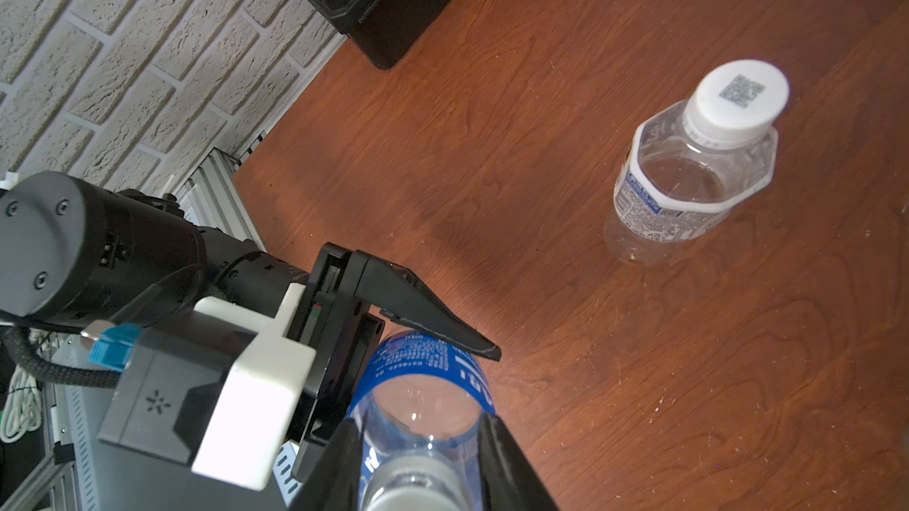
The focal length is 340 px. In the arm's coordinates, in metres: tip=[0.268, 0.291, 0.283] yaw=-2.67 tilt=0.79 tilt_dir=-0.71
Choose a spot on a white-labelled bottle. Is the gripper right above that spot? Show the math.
White-labelled bottle: pixel (687, 179)
Going straight down, the gripper lands at: (521, 368)
Error right in the image: about 0.105 m
Error up in the image: about 0.099 m
Image right, in the arm's axes = (cos(yaw), sin(yaw)) = (cos(-2.67), sin(-2.67)) = (-0.891, -0.454)
Image up, in the arm's axes = (-sin(yaw), cos(yaw)) = (0.454, -0.891)
Move = error right * image right + error up * image up = 0.105 * (-0.891, -0.454) + 0.099 * (0.454, -0.891) = (-0.049, -0.136) m
New position = tip + move = (0.268, 0.291) + (-0.049, -0.136) = (0.219, 0.155) m
Length of the move = sqrt((-0.049)^2 + (-0.136)^2) = 0.145 m
Lined up (within 0.02 m)? 0.145 >= 0.02, so no
